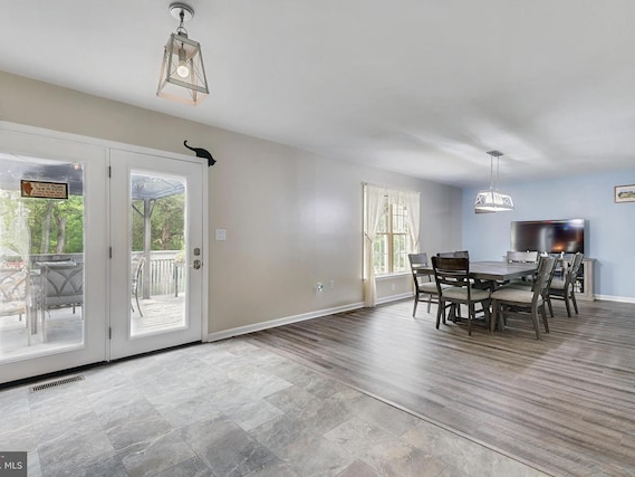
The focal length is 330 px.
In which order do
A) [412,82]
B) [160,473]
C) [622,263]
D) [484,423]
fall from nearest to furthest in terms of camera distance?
[160,473] < [484,423] < [412,82] < [622,263]

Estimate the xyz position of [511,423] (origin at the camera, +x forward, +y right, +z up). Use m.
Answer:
(2.13, 1.23, -1.18)

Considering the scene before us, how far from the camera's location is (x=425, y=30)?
210 cm

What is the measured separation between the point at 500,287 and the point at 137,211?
4834 millimetres

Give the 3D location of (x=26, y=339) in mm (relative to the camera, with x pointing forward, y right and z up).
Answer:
(2626, -2401, -826)

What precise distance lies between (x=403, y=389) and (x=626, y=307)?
17.8 ft

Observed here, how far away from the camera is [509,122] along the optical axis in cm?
366

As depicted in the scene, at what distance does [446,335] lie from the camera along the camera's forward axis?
13.2ft

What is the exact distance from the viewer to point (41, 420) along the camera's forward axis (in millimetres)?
2076

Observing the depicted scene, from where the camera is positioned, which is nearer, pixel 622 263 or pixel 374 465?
pixel 374 465

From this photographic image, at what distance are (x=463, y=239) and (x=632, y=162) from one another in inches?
133

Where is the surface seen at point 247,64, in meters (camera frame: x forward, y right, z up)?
(2.48, -0.54, 1.32)

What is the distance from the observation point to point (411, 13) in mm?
1938

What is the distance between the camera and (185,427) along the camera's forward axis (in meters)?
2.05

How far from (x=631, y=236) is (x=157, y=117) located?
7944mm

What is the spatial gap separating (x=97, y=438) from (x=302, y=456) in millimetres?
1232

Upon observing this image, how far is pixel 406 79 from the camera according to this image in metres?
2.74

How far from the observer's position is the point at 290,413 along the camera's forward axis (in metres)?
2.22

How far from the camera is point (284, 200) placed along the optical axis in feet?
14.8

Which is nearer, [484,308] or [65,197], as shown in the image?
[65,197]

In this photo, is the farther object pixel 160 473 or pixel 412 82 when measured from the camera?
pixel 412 82

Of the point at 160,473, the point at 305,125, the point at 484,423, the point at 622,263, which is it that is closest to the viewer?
the point at 160,473

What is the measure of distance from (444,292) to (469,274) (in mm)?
493
